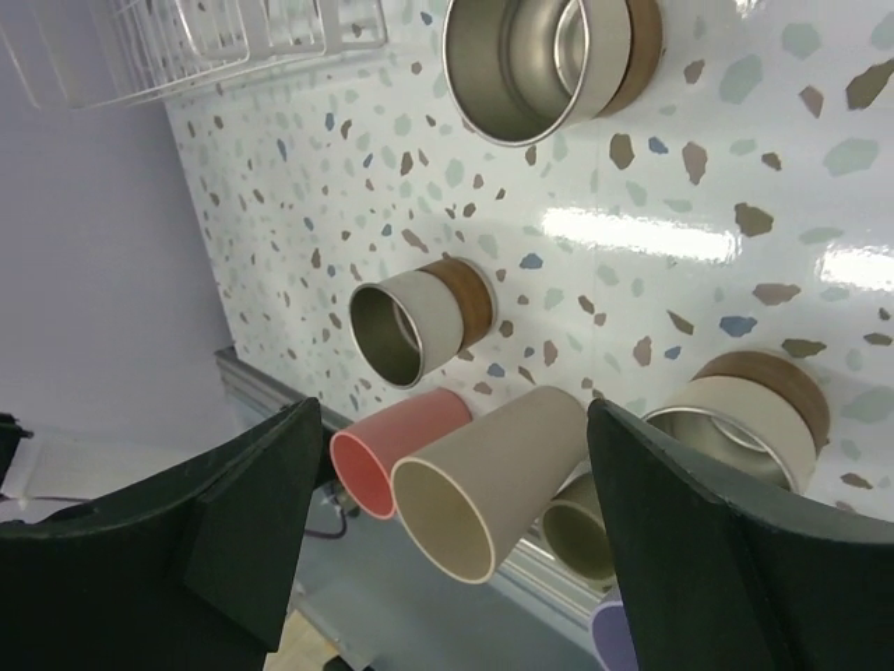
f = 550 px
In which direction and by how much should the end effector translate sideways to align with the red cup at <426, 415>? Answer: 2.5 cm to the left
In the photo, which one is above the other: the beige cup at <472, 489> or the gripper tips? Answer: The gripper tips
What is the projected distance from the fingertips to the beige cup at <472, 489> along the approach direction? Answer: Roughly 5.0 cm
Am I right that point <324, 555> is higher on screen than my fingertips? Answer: No
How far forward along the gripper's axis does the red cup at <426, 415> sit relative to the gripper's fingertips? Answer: Roughly 16.2 cm
